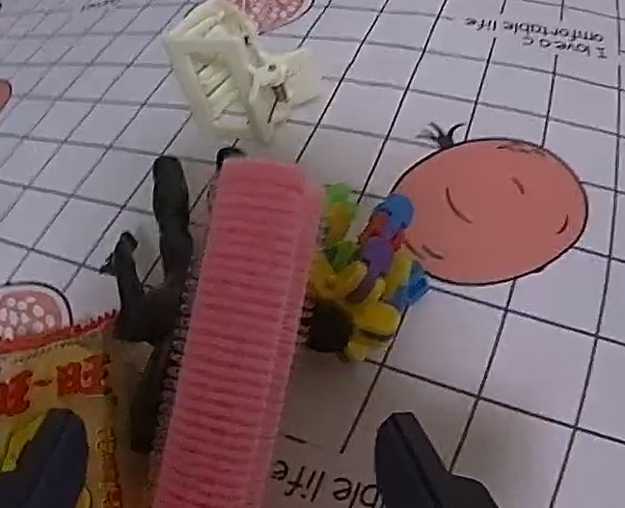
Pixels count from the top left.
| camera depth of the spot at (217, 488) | 0.115 metres |
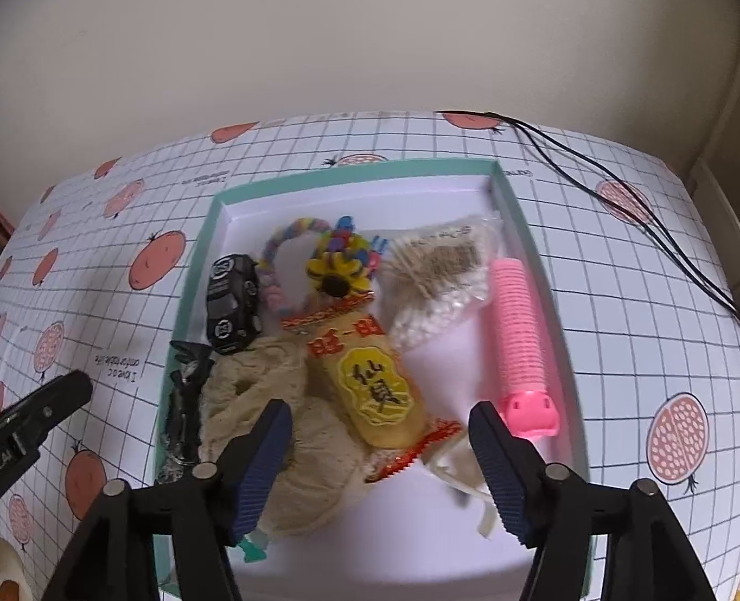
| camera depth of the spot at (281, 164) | 0.306 metres |
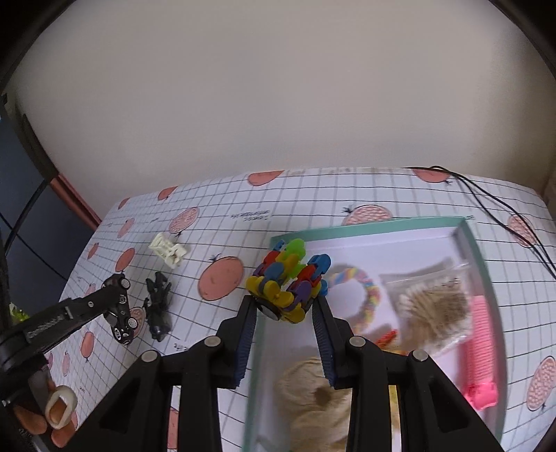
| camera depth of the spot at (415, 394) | 0.046 metres |
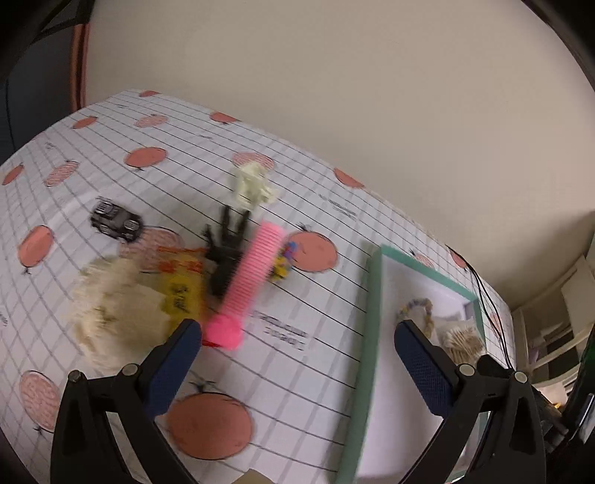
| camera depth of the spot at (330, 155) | 0.447 metres |
